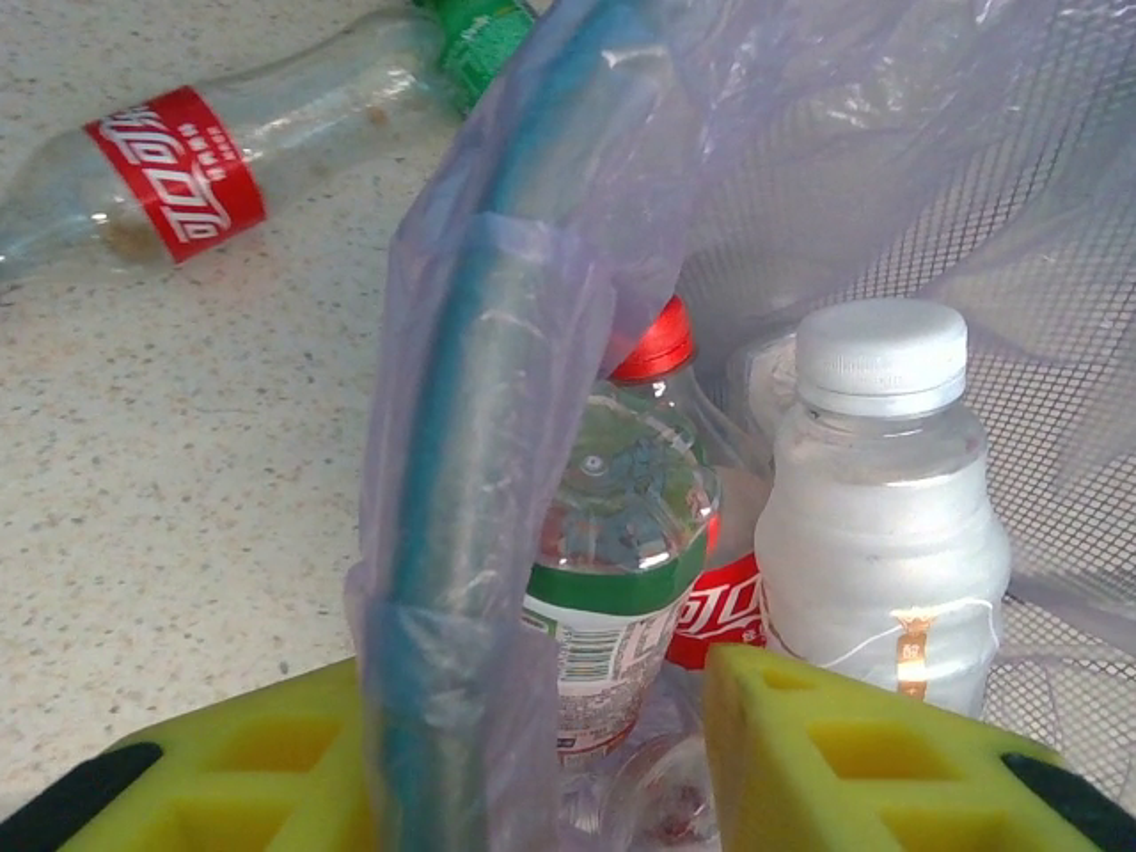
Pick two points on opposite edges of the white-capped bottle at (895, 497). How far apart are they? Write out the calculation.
Real size ≈ 5.8 cm
Opposite edges: (777, 473), (996, 519)
Size in pixels = sqrt((996 - 777)^2 + (519 - 473)^2) = 224 px
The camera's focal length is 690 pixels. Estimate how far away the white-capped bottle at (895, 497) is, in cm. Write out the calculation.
Depth = focal length * real size / size in pixels = 690 * 5.8 / 224 = 17.9 cm
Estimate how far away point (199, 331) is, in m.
0.32
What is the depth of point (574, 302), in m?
0.07
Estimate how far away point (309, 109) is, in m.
0.31
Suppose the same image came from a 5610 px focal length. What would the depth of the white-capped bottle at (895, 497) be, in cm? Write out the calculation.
Depth = focal length * real size / size in pixels = 5610 * 5.8 / 224 = 145.3 cm
